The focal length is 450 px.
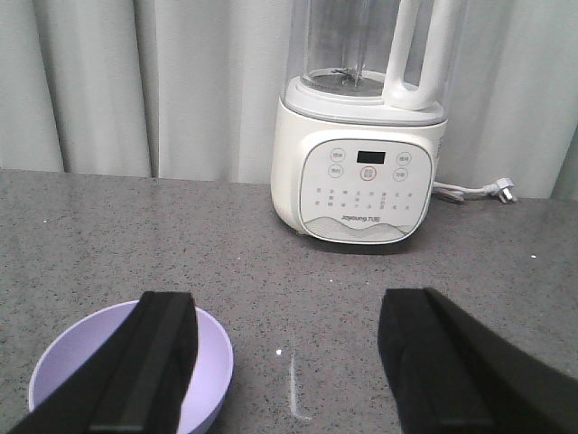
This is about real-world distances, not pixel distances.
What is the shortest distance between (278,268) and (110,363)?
0.434 meters

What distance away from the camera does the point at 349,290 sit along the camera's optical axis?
490mm

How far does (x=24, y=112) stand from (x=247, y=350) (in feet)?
1.609

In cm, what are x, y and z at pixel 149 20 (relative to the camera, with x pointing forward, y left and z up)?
(60.9, 18.7, 24.7)

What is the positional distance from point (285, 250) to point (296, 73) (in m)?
0.250

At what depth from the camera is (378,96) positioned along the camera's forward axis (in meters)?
0.522

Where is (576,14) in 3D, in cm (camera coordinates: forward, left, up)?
(60.4, -38.6, 25.4)

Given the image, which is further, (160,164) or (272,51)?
(160,164)

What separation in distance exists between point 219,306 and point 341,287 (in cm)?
13.4

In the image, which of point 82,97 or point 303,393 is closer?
point 303,393

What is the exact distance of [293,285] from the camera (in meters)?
0.493

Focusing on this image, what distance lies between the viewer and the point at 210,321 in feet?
1.182

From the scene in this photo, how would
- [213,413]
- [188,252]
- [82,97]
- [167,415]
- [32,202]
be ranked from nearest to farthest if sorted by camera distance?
1. [167,415]
2. [213,413]
3. [188,252]
4. [32,202]
5. [82,97]

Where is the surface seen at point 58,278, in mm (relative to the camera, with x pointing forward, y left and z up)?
(477, 242, -79)

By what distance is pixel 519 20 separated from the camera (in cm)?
62.0

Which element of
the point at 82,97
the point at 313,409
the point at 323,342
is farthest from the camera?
the point at 82,97

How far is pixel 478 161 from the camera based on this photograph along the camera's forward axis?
70.5 cm

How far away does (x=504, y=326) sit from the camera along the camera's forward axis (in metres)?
0.459

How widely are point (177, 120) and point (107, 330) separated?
1.207 ft

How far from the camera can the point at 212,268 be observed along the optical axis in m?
0.508

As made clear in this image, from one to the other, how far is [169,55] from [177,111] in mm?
77

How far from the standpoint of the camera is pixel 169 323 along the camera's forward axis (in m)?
0.097

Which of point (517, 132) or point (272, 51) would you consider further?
point (517, 132)
